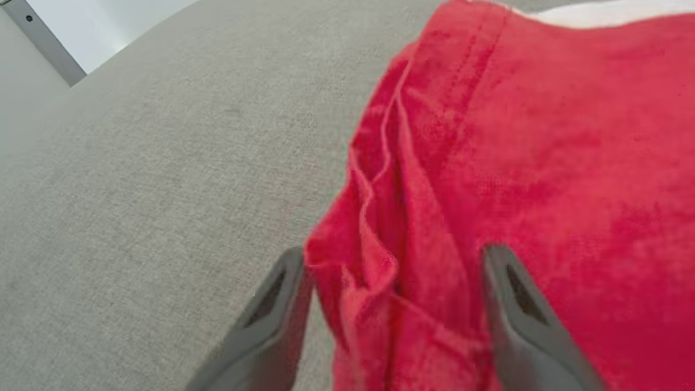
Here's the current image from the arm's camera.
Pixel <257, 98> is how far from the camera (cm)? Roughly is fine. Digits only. 29
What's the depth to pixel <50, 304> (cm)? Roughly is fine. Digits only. 25
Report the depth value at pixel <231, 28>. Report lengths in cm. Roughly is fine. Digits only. 42
